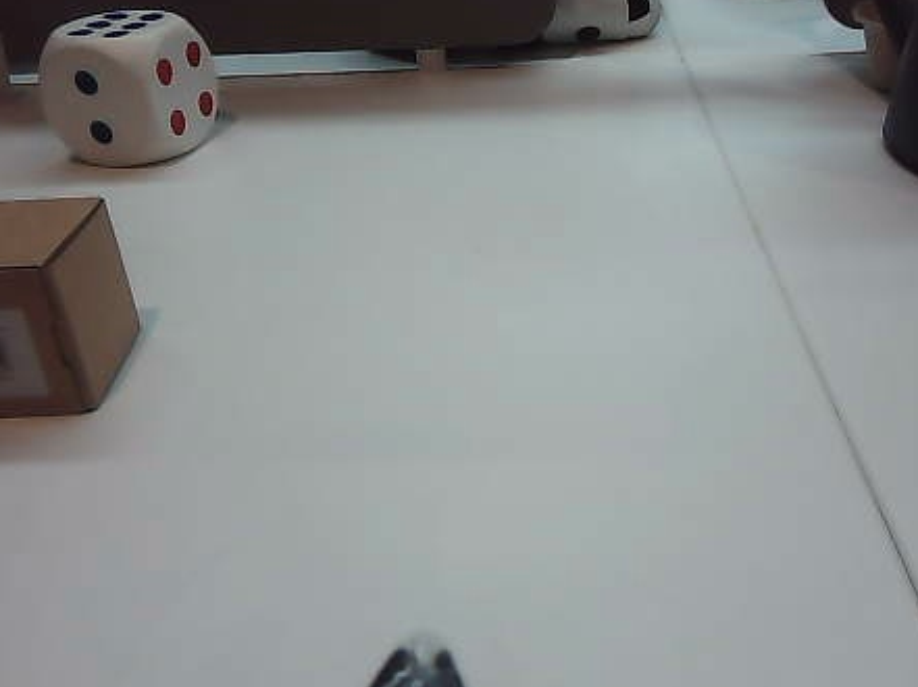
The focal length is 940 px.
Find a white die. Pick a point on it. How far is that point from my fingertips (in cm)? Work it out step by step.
Where the fingertips would meet: pixel (421, 653), depth ≈ 9.6 cm
White die: pixel (130, 88), depth ≈ 57.3 cm
Ahead = object depth - fingertip depth = 57.3 - 9.6 = 47.7 cm
Right of the fingertips ≈ -22.0 cm
Down from the fingertips ≈ -15.5 cm
Straight-line distance = sqrt(ahead^2 + right^2 + down^2) = sqrt(47.7^2 + (-22.0)^2 + (-15.5)^2) = 54.8 cm
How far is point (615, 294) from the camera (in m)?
0.438
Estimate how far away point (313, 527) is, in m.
0.317
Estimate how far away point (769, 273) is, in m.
0.449
